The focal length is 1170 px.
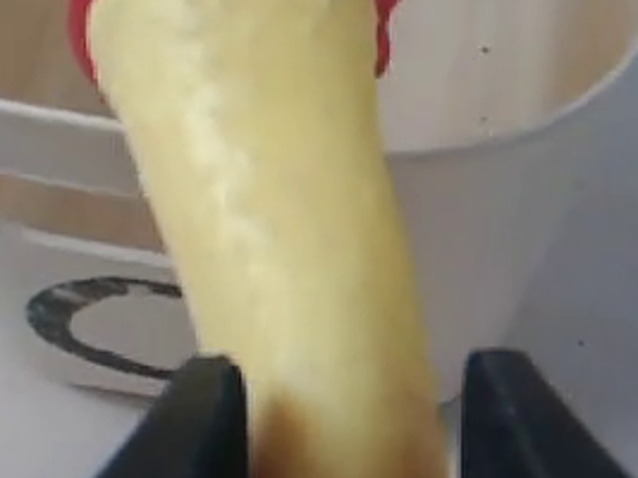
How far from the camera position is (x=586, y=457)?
94 millimetres

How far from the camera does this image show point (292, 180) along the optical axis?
130 mm

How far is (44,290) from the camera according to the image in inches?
10.59

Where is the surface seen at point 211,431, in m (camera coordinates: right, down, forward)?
(-0.009, 0.016, 0.100)

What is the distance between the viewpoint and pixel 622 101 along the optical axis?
381mm

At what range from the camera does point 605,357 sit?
0.334m

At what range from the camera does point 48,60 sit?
37.4 cm

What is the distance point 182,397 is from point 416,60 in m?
0.291

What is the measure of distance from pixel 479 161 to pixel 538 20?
0.204 metres

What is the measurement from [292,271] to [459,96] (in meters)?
0.262

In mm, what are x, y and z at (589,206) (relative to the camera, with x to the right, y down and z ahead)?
(83, -10, 359)

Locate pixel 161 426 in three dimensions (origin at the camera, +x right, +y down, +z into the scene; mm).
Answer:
(-13, 16, 102)

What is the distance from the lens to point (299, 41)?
139 millimetres

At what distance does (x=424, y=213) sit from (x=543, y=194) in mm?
29

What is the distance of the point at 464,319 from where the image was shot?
0.261 m

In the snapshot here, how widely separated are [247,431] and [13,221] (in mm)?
157

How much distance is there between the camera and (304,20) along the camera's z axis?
140mm

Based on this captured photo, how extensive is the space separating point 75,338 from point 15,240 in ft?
0.171
